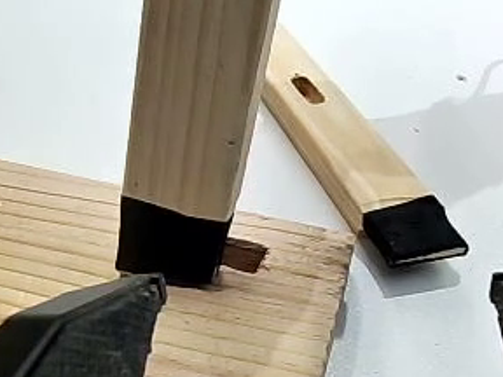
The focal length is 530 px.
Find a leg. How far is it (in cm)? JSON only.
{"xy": [212, 0], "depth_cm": 15.0}
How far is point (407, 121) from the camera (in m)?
0.329
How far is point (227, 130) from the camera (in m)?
0.167
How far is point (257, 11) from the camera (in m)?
0.150
